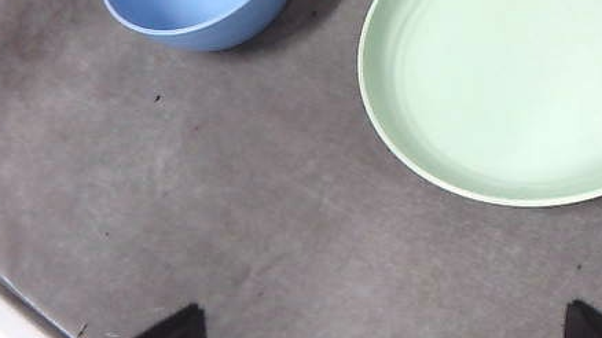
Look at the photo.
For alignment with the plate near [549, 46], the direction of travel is right.
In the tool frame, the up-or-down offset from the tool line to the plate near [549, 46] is 1.2 centimeters up.
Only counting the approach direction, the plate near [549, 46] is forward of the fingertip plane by 25.4 centimeters.
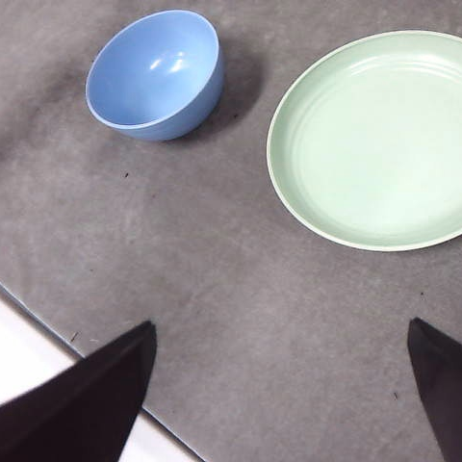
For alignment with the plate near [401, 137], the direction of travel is right.
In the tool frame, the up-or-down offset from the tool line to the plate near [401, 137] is 1.4 centimeters up.
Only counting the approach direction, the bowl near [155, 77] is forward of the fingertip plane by 37.7 centimeters.
